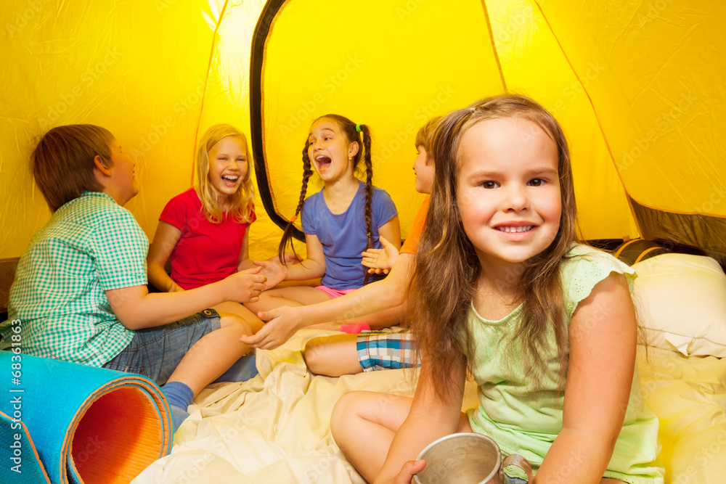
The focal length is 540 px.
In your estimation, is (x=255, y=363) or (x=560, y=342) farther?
(x=255, y=363)

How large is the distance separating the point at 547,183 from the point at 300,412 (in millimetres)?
769

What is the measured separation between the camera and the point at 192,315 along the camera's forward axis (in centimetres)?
137

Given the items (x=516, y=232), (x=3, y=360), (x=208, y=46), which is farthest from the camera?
(x=208, y=46)

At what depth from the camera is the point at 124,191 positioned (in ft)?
4.66

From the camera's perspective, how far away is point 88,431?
1.05 metres

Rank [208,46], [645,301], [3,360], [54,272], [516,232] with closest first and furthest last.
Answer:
[516,232]
[3,360]
[54,272]
[645,301]
[208,46]

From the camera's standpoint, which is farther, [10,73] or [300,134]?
[300,134]

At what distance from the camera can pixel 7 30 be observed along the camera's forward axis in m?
1.20

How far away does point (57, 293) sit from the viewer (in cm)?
118

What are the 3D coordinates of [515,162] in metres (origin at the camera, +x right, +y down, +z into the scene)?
(0.19, -0.10, 0.68)

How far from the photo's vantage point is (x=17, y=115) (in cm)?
127

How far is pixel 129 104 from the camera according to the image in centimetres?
160

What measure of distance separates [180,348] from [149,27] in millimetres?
967

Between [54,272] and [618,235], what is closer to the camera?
[54,272]

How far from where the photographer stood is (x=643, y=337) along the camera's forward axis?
85cm

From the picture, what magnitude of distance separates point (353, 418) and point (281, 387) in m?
0.36

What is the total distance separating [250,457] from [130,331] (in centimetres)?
47

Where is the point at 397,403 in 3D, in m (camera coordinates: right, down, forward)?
(0.06, 0.29, 0.96)

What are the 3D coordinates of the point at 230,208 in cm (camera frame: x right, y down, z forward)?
(-47, -12, 192)

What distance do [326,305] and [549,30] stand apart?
1203 millimetres

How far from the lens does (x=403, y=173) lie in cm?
206

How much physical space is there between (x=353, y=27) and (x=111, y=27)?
0.80 metres
